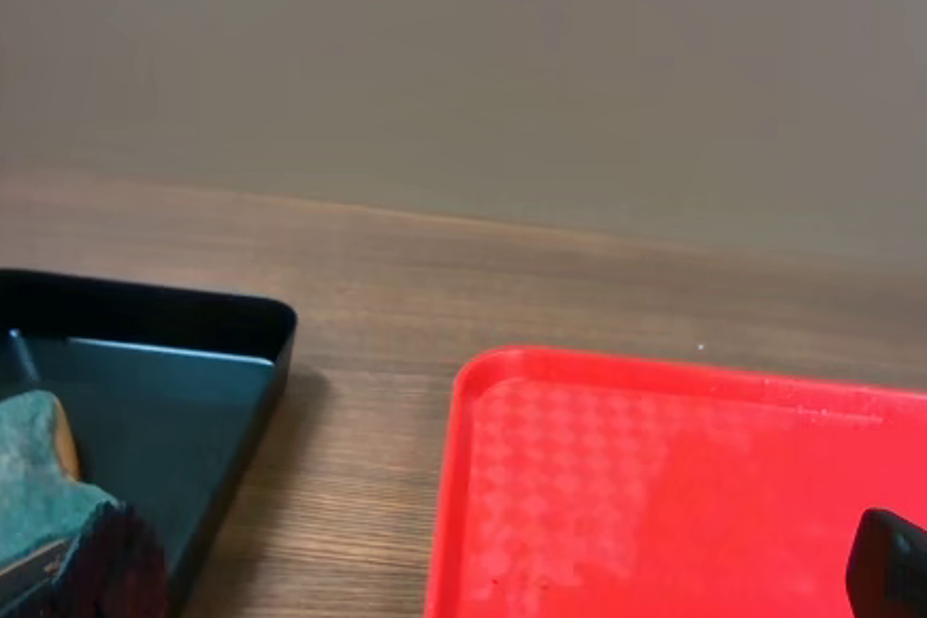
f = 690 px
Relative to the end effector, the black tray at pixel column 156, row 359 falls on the left.
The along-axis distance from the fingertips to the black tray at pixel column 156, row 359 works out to 10.2 inches.
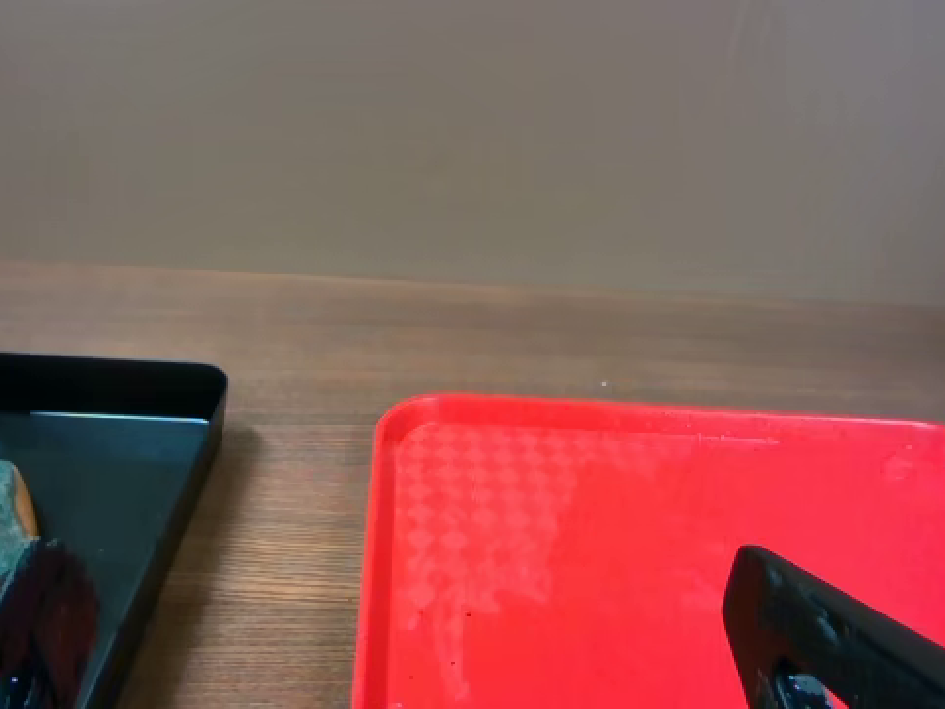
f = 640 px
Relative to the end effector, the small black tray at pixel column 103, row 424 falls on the left.
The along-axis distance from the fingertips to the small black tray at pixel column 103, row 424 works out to 10.3 inches.
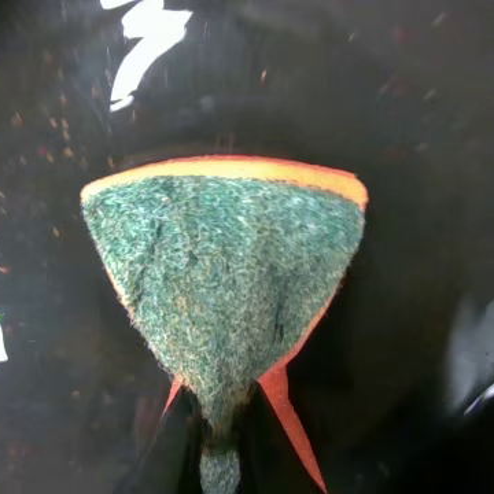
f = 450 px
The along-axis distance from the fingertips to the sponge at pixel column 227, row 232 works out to 0.4 inches.
